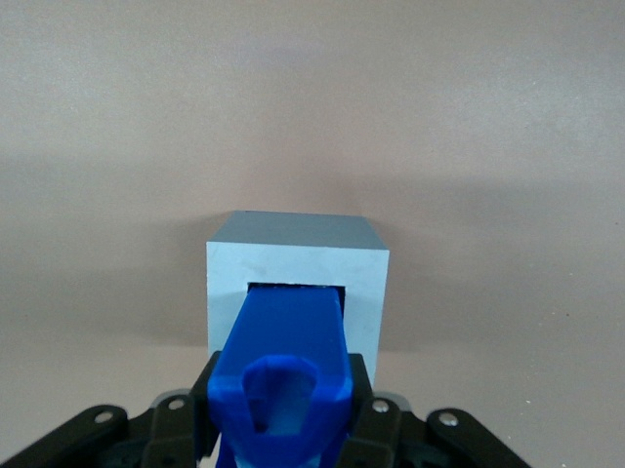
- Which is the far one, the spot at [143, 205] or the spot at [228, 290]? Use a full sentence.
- Between the spot at [228, 290] and the spot at [143, 205], the one that lies farther from the camera is the spot at [143, 205].
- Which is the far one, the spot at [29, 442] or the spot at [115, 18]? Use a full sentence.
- Between the spot at [115, 18] and the spot at [29, 442], the one that lies farther from the camera is the spot at [29, 442].
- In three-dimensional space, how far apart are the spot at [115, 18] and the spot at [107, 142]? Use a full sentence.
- The spot at [115, 18] and the spot at [107, 142] sit about 7.5 centimeters from each other.
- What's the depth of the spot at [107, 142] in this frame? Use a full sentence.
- The camera sees the spot at [107, 142] at a depth of 24.2 centimeters.
